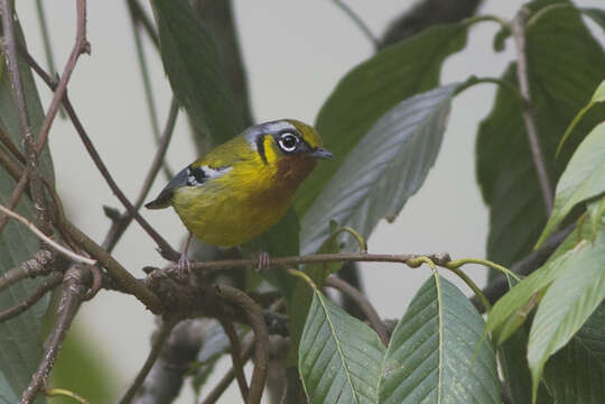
<question>Can you tell how far the leaf stem seen at (x=529, y=109) is from the camera?
[a] 205 centimetres
[b] 68 centimetres
[c] 118 centimetres</question>
<answer>[b]</answer>
<question>Estimate the camera's range to the green leaf seen at (x=378, y=95).
[a] 139 centimetres
[b] 38 centimetres
[c] 266 centimetres
[d] 73 centimetres</question>
<answer>[d]</answer>
